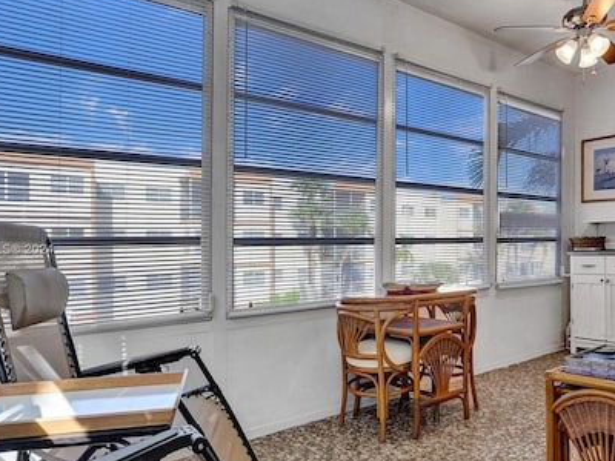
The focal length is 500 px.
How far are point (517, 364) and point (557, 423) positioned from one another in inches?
119

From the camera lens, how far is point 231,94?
304 cm

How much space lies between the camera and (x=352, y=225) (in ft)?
11.7

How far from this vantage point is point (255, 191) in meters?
3.13

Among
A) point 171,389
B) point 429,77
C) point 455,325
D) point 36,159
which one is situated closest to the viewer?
point 171,389

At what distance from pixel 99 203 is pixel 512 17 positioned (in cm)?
350

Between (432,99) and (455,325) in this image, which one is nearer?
(455,325)

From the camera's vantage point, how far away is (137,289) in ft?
8.91

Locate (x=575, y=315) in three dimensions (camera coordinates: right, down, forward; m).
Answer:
(2.74, 0.87, 4.89)

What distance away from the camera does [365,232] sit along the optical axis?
3635 millimetres

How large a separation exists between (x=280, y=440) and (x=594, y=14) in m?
3.32

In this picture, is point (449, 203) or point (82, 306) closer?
point (82, 306)

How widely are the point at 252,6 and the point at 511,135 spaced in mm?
2864

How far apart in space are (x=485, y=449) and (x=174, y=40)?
2.85 m

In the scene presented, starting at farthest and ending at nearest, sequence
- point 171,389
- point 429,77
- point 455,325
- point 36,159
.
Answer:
point 429,77
point 455,325
point 36,159
point 171,389

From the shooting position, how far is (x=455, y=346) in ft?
10.3

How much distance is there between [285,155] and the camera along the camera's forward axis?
3.26 m

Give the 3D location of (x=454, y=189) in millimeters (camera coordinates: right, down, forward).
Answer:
(1273, -350, 4269)

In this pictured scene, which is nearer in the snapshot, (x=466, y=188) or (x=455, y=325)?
(x=455, y=325)

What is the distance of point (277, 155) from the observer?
3224 millimetres

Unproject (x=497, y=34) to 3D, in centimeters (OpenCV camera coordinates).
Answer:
(171, -176, 447)

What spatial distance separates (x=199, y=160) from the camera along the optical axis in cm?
293

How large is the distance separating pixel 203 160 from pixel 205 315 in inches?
34.8
